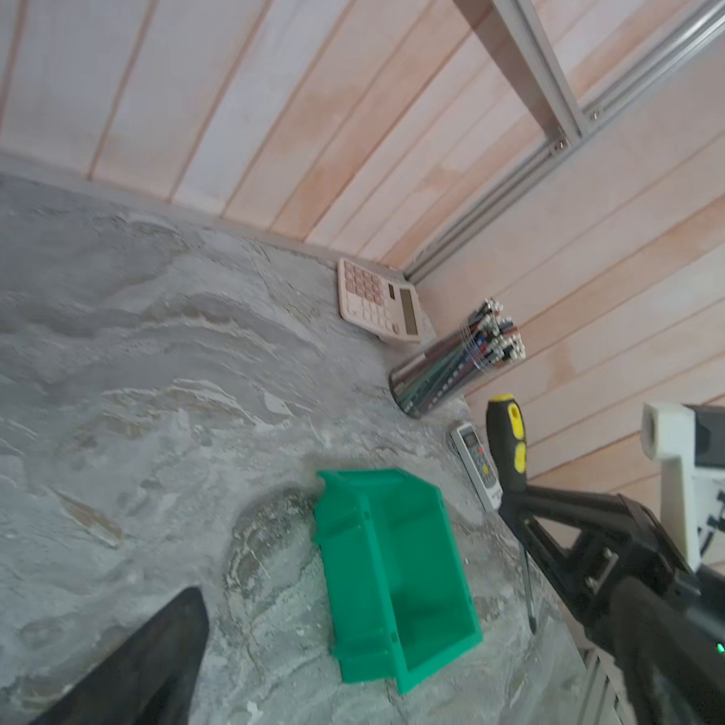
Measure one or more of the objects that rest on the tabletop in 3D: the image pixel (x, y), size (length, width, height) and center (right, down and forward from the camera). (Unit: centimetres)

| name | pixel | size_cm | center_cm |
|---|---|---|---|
| green plastic bin | [402, 608] | [17.0, 12.3, 7.9] | [2.6, 18.5, 39.8] |

